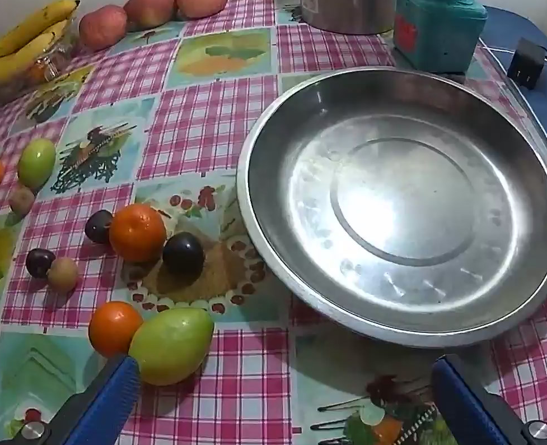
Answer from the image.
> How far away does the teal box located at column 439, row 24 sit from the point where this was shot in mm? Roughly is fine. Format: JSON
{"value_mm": 258}
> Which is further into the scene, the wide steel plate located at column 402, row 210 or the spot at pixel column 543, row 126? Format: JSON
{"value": "spot at pixel column 543, row 126"}
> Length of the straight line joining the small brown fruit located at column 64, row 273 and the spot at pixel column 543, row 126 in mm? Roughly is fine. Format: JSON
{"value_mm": 454}
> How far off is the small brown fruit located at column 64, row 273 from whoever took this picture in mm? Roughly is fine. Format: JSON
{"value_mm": 212}
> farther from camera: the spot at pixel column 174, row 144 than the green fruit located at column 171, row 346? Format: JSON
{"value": true}
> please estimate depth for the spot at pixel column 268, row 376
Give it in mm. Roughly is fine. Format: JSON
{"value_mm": 180}
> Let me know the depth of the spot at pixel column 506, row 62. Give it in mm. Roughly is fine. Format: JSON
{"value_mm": 328}
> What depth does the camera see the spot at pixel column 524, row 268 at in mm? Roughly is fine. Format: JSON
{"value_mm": 181}
